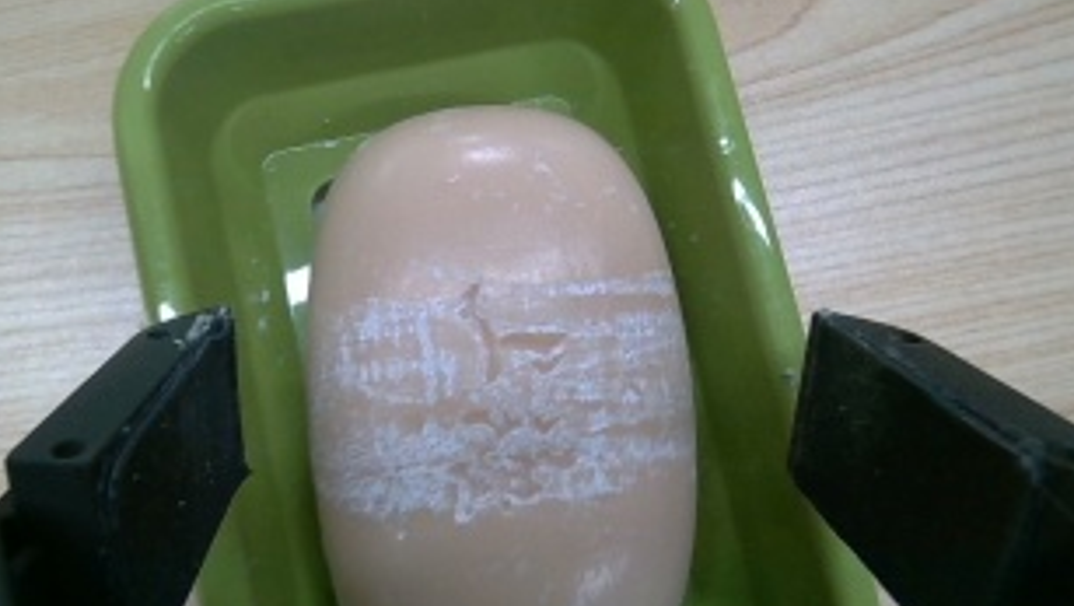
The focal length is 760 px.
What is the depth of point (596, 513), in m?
0.10
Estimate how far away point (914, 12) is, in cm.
15.4
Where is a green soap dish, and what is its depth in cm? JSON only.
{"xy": [550, 19], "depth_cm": 12.3}
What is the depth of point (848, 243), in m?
0.15
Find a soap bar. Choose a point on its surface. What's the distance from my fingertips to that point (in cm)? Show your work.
Where the fingertips would meet: at (508, 357), depth ≈ 11.2 cm
Soap bar: at (498, 380), depth ≈ 10.3 cm
Forward = object depth - fingertip depth = 10.3 - 11.2 = -0.9 cm
Right of the fingertips ≈ -0.2 cm
Down from the fingertips ≈ 0.3 cm
Total distance = √(forward² + right² + down²) = √((-0.9)² + (-0.2)² + 0.3²) = 1.0 cm
